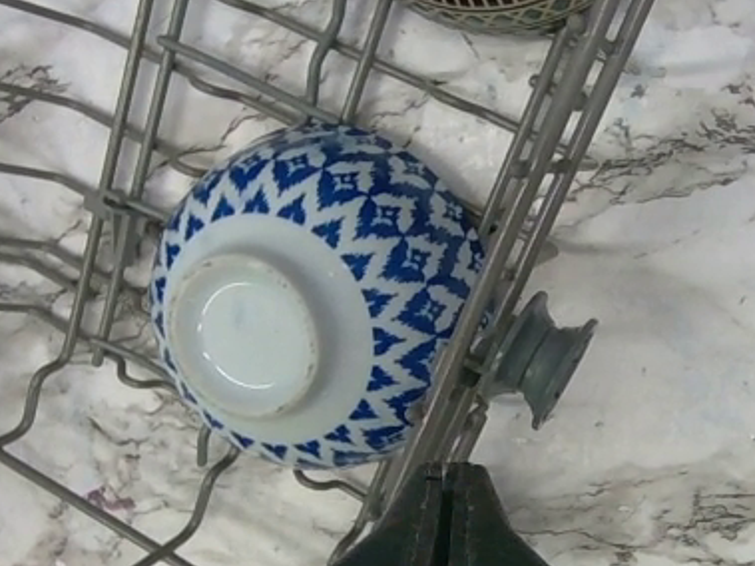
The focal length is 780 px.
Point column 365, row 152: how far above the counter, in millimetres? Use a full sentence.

Point column 365, row 152 is 38 millimetres above the counter.

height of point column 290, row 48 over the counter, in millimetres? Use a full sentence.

Measured up from the counter, point column 290, row 48 is at 0 millimetres.

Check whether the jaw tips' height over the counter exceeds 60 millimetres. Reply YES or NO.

YES.

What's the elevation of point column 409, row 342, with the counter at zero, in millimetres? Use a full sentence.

Point column 409, row 342 is 56 millimetres above the counter.

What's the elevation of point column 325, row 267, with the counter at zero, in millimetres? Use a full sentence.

Relative to the counter, the height of point column 325, row 267 is 63 millimetres.

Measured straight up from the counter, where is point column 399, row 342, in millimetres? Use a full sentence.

Measured up from the counter, point column 399, row 342 is at 58 millimetres.

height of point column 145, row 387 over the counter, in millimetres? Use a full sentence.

Point column 145, row 387 is 0 millimetres above the counter.

